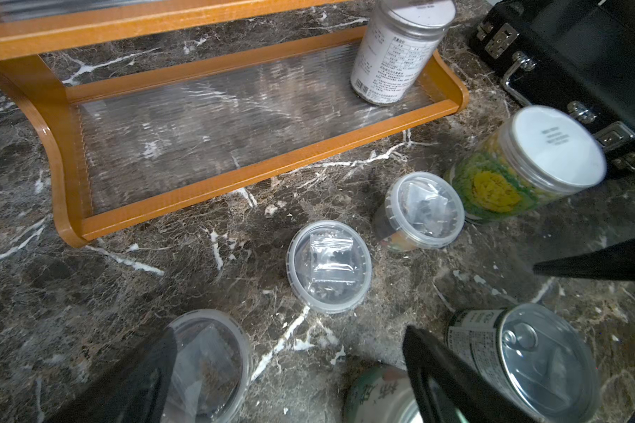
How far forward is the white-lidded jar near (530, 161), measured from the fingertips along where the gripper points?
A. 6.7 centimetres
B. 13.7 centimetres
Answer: B.
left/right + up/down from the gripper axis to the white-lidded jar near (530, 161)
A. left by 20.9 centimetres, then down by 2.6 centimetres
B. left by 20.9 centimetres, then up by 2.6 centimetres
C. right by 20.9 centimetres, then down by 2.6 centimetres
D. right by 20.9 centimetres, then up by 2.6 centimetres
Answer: D.
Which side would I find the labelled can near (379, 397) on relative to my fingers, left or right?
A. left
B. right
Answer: B.
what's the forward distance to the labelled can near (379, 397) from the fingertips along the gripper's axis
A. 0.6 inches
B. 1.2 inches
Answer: B.
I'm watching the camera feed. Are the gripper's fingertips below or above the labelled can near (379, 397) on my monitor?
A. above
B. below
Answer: A.
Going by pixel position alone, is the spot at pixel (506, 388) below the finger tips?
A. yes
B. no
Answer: A.
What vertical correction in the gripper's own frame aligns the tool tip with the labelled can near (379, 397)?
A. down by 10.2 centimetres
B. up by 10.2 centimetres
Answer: A.
